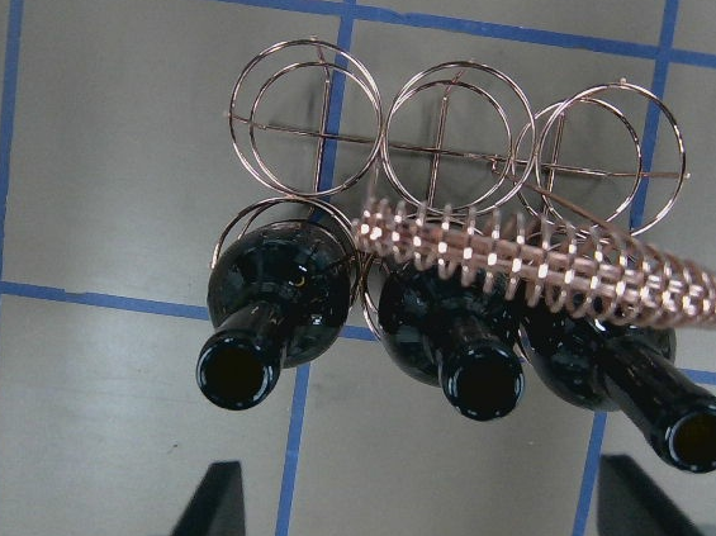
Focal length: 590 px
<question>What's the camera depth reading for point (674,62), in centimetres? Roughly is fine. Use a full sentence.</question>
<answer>The camera depth at point (674,62) is 42 centimeters.</answer>
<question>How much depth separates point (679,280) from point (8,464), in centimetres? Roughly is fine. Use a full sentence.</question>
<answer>Subtracting the depth of point (679,280) from that of point (8,464) gives 36 centimeters.</answer>
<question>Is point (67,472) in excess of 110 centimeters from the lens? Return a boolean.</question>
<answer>False</answer>
